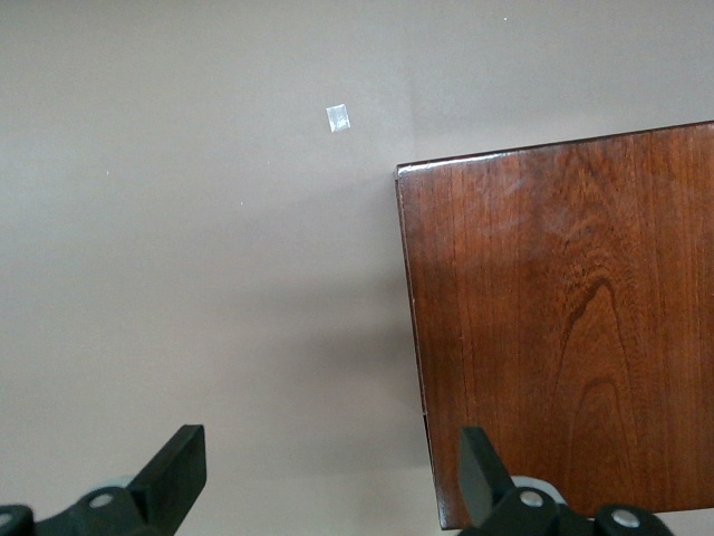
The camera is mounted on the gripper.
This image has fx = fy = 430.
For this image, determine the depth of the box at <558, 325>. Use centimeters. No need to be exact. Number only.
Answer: 36
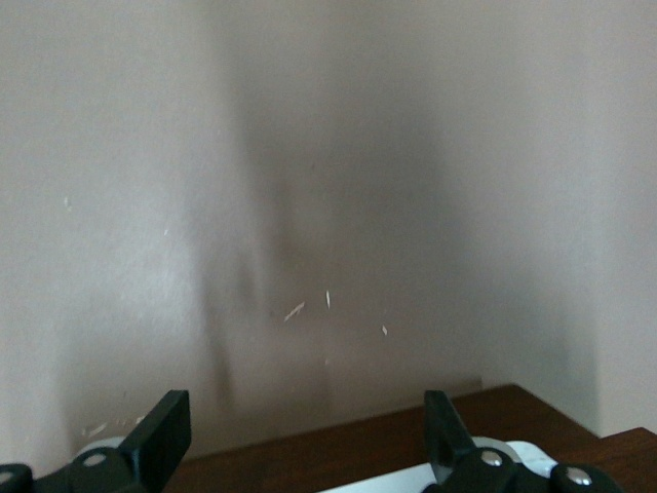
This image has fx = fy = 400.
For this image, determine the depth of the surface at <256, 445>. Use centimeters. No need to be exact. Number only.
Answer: 26
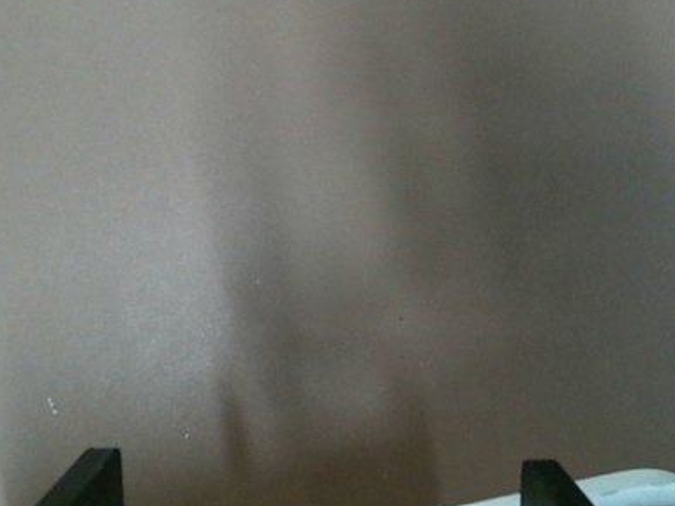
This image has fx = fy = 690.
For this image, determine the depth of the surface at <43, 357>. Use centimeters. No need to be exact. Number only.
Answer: 28
